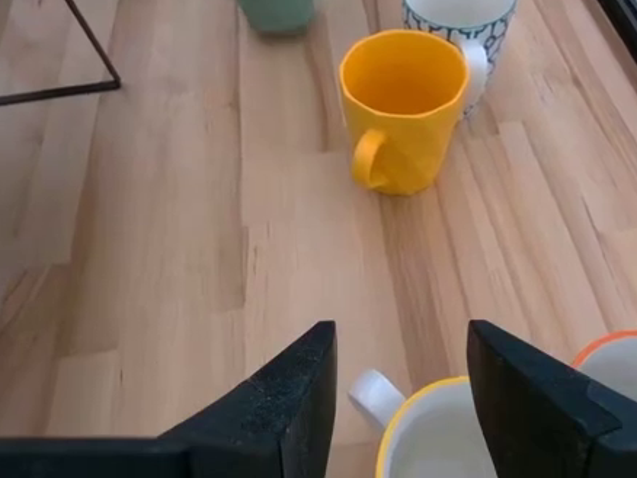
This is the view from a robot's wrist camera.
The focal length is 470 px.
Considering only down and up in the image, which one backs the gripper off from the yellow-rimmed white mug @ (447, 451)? up
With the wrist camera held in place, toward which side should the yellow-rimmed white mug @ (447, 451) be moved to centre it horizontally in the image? left
